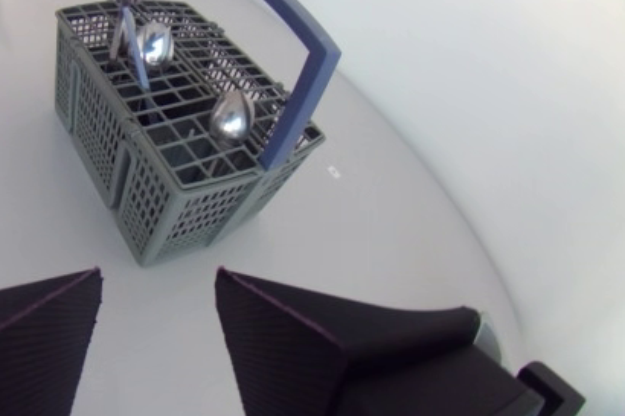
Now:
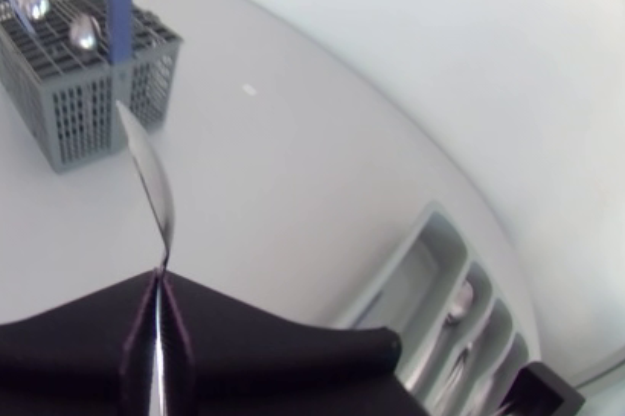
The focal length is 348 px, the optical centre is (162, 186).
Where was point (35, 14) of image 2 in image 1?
[148, 56]
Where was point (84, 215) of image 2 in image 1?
[177, 328]
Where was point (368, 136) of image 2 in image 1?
[429, 234]
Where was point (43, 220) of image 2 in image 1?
[127, 331]
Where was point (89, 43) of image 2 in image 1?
[234, 128]
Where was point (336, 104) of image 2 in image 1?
[404, 196]
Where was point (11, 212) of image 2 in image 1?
hidden
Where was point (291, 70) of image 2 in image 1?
[367, 152]
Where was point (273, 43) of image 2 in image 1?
[348, 114]
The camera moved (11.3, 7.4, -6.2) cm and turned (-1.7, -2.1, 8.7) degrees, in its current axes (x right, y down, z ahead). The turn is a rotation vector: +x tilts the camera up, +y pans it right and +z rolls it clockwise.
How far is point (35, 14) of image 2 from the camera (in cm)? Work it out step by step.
In image 1: (148, 56)
Lens distortion: too large to triangulate
Depth ~ 30.0 cm
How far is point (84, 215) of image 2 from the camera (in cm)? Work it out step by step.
In image 1: (177, 328)
Lens distortion: too large to triangulate
Depth ~ 32.5 cm
